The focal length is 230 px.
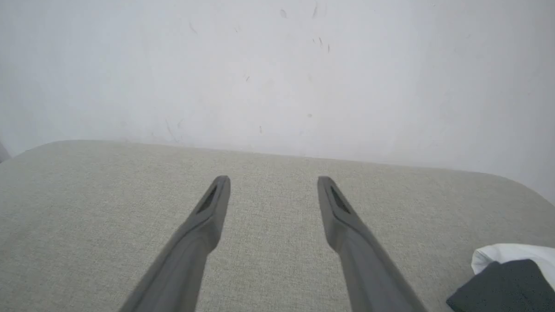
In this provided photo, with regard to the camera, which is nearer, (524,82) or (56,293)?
(56,293)

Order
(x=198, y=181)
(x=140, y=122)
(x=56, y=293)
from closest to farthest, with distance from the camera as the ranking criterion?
(x=56, y=293) < (x=198, y=181) < (x=140, y=122)

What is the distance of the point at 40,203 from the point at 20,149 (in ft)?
2.467

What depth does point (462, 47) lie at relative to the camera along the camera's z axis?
17.60 inches

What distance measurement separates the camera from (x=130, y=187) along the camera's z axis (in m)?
0.349

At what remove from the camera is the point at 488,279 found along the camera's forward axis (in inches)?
7.58

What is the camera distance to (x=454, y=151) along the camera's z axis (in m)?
0.568

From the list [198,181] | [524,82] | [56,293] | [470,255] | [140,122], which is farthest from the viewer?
[140,122]

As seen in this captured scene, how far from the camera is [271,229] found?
282mm

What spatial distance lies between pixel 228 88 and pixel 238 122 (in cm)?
8.9

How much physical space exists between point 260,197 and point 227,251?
0.325 feet

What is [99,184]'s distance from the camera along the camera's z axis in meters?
0.353

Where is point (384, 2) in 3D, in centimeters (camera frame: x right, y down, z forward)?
(20.5, -29.3, 42.5)

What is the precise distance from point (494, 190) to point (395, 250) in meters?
0.277

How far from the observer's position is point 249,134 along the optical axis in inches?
24.10

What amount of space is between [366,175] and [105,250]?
0.390m

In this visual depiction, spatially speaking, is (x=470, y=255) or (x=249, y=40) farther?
(x=249, y=40)

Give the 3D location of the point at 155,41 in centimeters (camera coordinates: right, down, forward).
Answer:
(-28.5, -26.6, 51.6)

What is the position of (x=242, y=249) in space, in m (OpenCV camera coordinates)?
(-0.040, 0.105, 0.256)

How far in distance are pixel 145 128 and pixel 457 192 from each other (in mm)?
745

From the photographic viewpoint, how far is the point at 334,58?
1.608 feet

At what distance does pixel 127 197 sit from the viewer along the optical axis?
328 millimetres

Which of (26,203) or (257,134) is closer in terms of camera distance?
(26,203)
